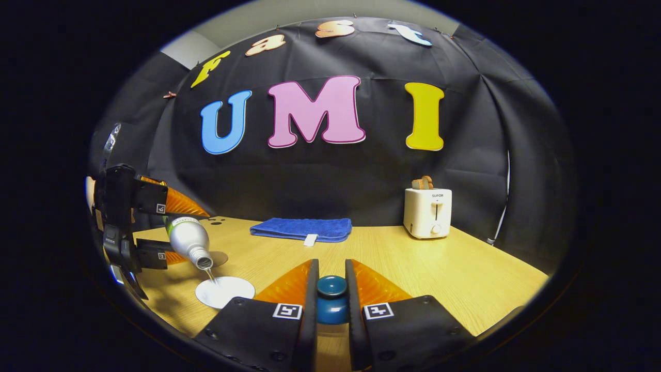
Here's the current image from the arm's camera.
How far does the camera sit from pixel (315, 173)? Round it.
64 centimetres
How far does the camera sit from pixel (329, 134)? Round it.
58 centimetres
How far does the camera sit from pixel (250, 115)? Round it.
60 centimetres
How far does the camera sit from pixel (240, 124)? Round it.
60 centimetres
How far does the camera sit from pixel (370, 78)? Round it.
49 centimetres
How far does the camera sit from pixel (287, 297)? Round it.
8 centimetres
